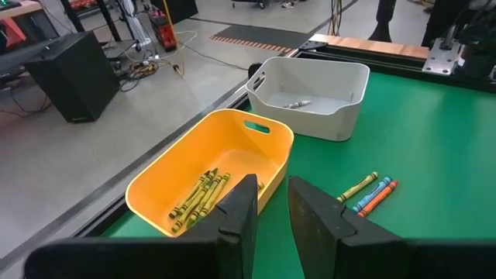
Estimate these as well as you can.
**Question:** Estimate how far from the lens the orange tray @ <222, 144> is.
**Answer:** 16.7 inches

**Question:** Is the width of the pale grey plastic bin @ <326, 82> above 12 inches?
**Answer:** no

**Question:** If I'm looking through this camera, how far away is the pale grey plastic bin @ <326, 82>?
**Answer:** 19.6 inches

